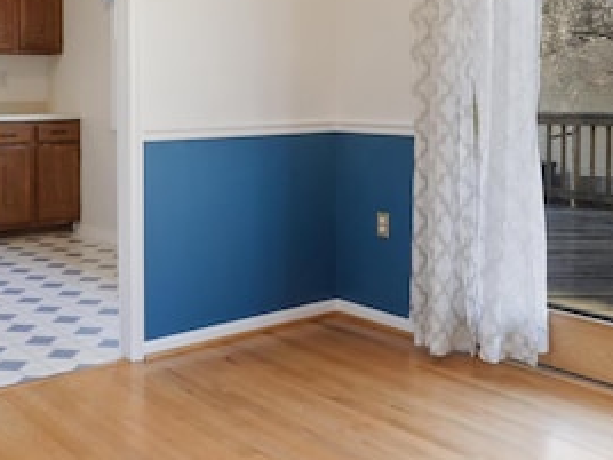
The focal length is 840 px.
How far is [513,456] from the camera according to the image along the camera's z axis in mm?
2860

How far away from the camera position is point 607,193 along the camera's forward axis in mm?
3429

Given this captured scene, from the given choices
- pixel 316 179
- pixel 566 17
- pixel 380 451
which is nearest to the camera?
pixel 380 451

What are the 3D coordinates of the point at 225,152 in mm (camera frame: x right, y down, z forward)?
(-390, -377, 3983)

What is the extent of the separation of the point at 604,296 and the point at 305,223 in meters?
1.50

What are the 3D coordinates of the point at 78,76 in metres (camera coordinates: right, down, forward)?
(-1.85, -1.25, 6.64)

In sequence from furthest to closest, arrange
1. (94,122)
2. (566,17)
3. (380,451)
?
(94,122) > (566,17) > (380,451)

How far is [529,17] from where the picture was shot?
3321 millimetres

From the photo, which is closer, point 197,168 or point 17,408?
point 17,408

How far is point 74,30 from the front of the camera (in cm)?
662

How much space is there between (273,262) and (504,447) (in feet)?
5.40

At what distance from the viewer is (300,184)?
4306 millimetres

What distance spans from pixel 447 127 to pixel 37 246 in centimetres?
381

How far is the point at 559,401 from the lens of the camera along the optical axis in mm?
3357

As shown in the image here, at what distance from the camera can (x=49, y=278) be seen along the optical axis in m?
5.29

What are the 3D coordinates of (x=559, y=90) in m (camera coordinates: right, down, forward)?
(1.04, -0.58, 3.48)

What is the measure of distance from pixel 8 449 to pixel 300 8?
97.6 inches

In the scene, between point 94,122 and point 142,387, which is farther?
point 94,122

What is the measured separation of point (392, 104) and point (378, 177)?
1.23ft

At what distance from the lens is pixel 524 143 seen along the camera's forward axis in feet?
11.3

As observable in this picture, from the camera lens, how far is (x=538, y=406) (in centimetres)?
330

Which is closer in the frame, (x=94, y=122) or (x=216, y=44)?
(x=216, y=44)

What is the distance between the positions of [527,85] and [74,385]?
2.18m
